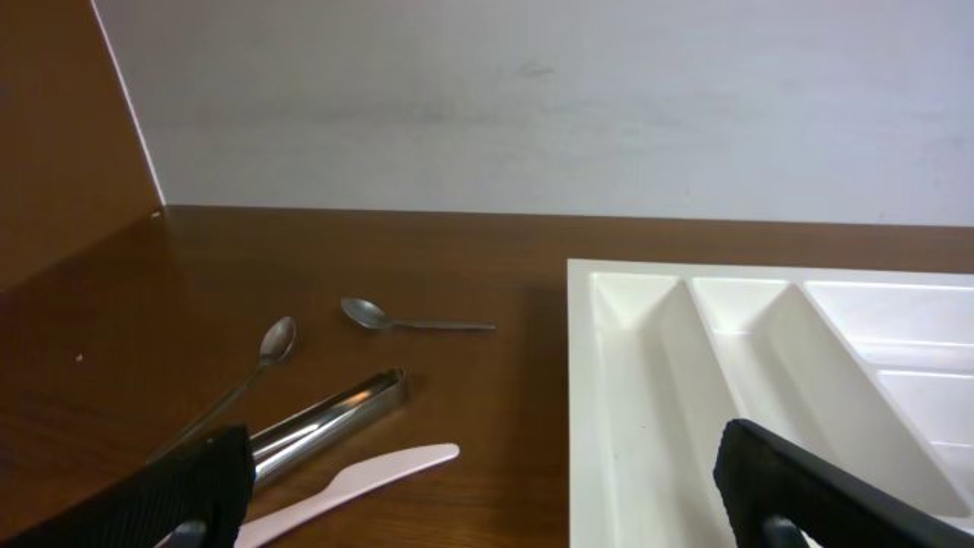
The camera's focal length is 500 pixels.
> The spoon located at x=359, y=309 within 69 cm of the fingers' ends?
Yes
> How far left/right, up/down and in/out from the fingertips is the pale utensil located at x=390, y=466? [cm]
left 5.9, down 16.1, forward 14.4
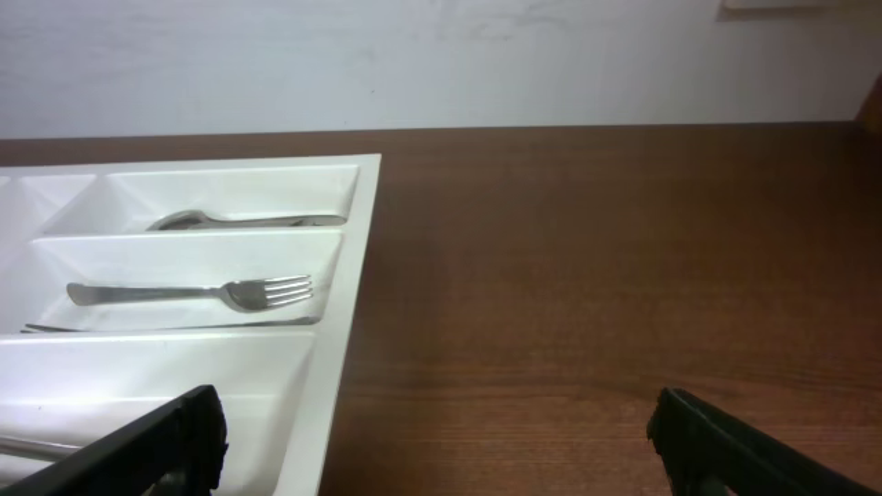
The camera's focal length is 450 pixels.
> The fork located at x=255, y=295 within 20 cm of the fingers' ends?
No
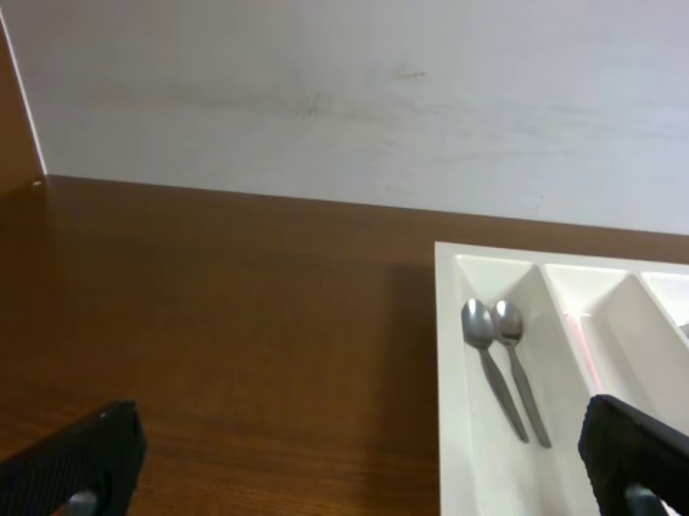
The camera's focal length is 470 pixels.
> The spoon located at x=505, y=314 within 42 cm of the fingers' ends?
Yes
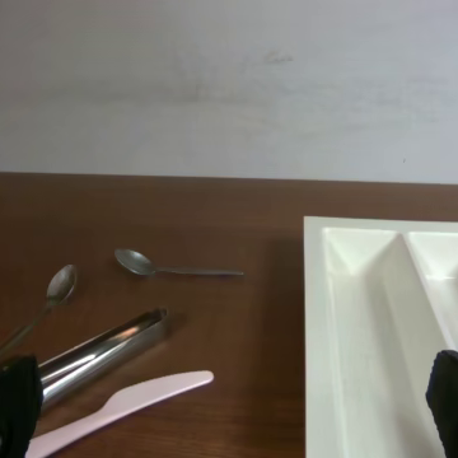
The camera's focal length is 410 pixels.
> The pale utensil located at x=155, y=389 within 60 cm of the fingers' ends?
Yes
